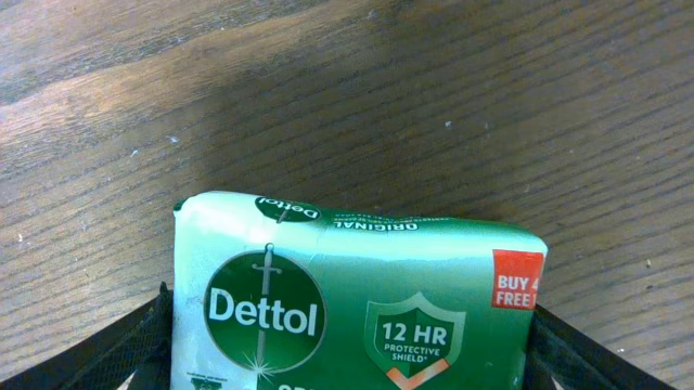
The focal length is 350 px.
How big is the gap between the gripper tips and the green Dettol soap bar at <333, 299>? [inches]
It's 1.1 inches.
